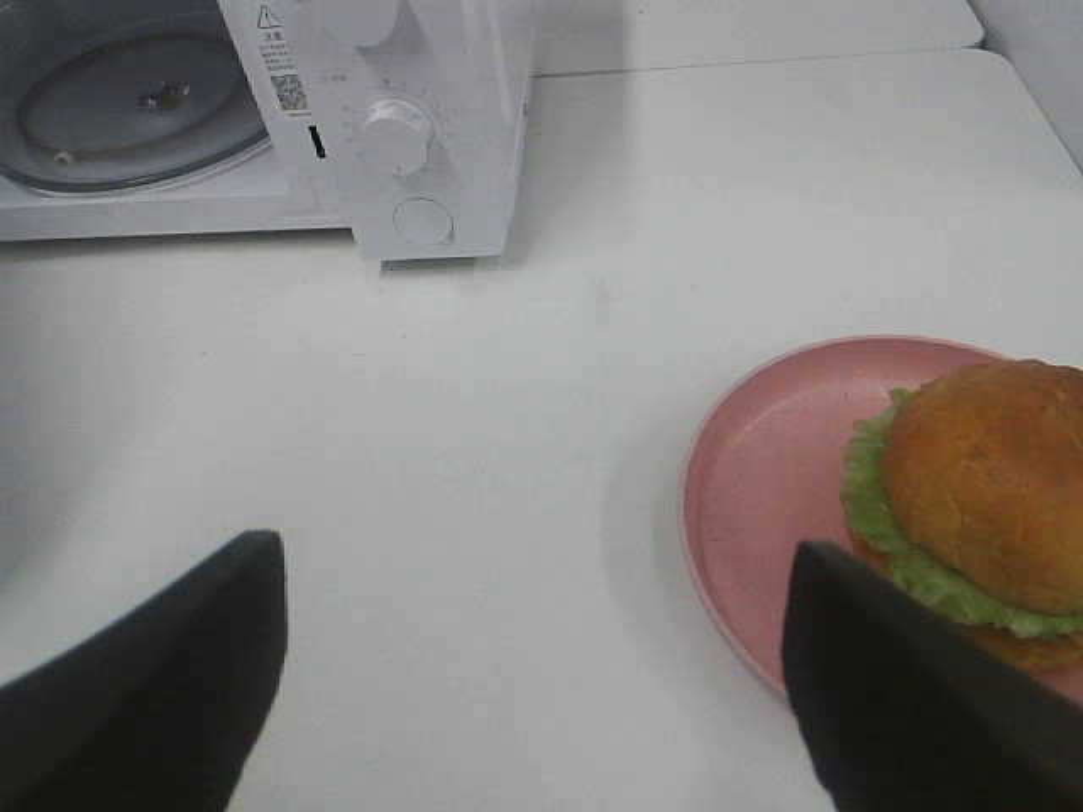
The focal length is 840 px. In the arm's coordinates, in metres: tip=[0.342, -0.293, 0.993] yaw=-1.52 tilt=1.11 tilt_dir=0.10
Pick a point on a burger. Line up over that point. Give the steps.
Burger: at (985, 489)
Going straight down, the gripper lands: below the image
Gap right in the image ~ 0.142 m
Gap up in the image ~ 0.109 m
Image right, in the arm's axes = (cos(yaw), sin(yaw)) = (cos(-1.52), sin(-1.52)) = (0.051, -0.999)
Image up, in the arm's axes = (-sin(yaw), cos(yaw)) = (0.999, 0.051)
Move = gap right * image right + gap up * image up = 0.142 * (0.051, -0.999) + 0.109 * (0.999, 0.051) = (0.116, -0.136) m
New position = tip + move = (0.342, -0.293) + (0.116, -0.136) = (0.458, -0.429) m
Distance to move = sqrt(0.116**2 + (-0.136)**2) = 0.179 m
Lined up before moving (within 0.02 m)? 0.179 >= 0.02, so no
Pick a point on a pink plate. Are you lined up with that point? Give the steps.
Pink plate: at (770, 489)
Going straight down, the gripper lands: below the image
Gap right in the image ~ 0.090 m
Gap up in the image ~ 0.169 m
Image right, in the arm's axes = (cos(yaw), sin(yaw)) = (cos(-1.52), sin(-1.52)) = (0.051, -0.999)
Image up, in the arm's axes = (-sin(yaw), cos(yaw)) = (0.999, 0.051)
Move = gap right * image right + gap up * image up = 0.090 * (0.051, -0.999) + 0.169 * (0.999, 0.051) = (0.173, -0.081) m
New position = tip + move = (0.342, -0.293) + (0.173, -0.081) = (0.515, -0.374) m
Distance to move = sqrt(0.173**2 + (-0.081)**2) = 0.191 m
Lined up (within 0.02 m)? 0.191 >= 0.02, so no
